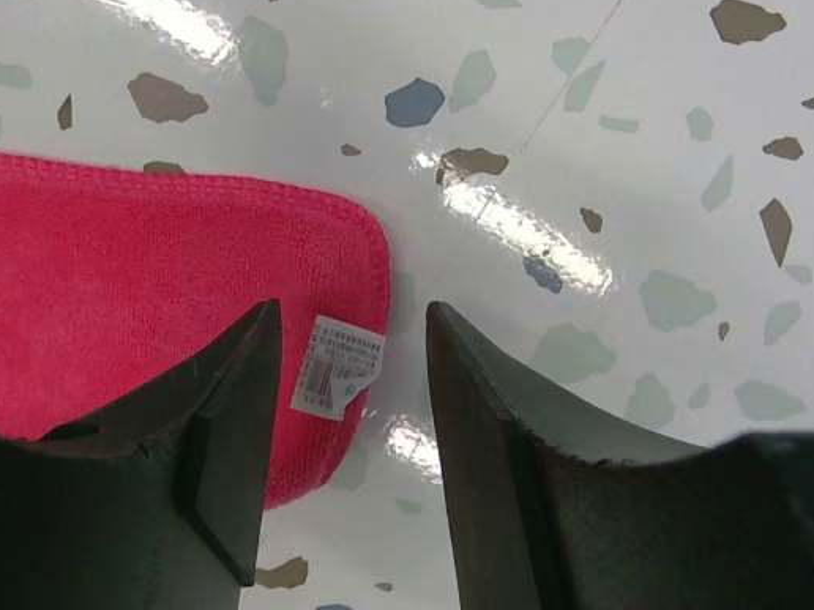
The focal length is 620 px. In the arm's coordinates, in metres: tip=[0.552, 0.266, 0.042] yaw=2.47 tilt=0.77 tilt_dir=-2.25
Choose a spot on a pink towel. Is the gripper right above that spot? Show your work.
Pink towel: at (18, 290)
Spot straight below the gripper: (351, 298)
Error right in the picture ≈ -0.092 m
Error up in the picture ≈ 0.002 m
Picture right, in the arm's axes = (cos(yaw), sin(yaw)) = (cos(2.47), sin(2.47)) = (-0.783, 0.622)
Picture up, in the arm's axes = (-sin(yaw), cos(yaw)) = (-0.622, -0.783)
Move = error right × picture right + error up × picture up = -0.092 × (-0.783, 0.622) + 0.002 × (-0.622, -0.783) = (0.071, -0.059) m
New position = tip + move = (0.552, 0.266) + (0.071, -0.059) = (0.623, 0.207) m
Length of the move = √(0.071² + (-0.059)²) = 0.092 m
Lined up (within 0.02 m)? 0.092 ≥ 0.02, so no
